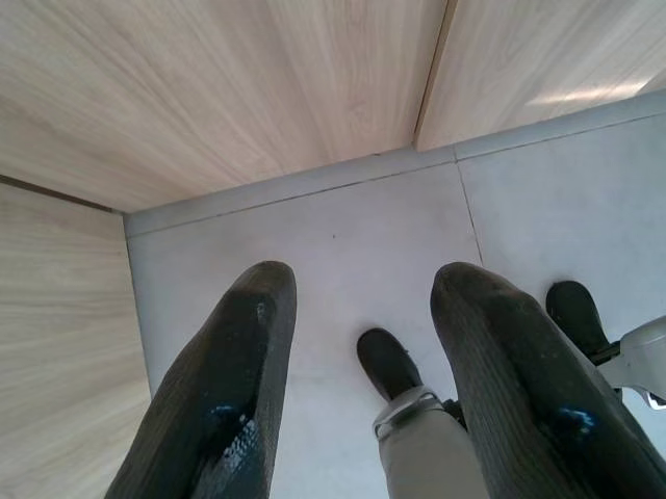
The z-distance from the camera to the surface at <650, 89> is 65.6 centimetres.
The surface at <542, 129> appears at a camera distance of 69.3 centimetres.
Measured from the camera, the surface at <247, 121> is 48.2 centimetres away.
From the camera's viewpoint, the closer of the surface at <129, 48> and the surface at <381, 49> is the surface at <129, 48>.
The surface at <438, 319> and the surface at <569, 166> differ in depth, and the closer of them is the surface at <438, 319>.
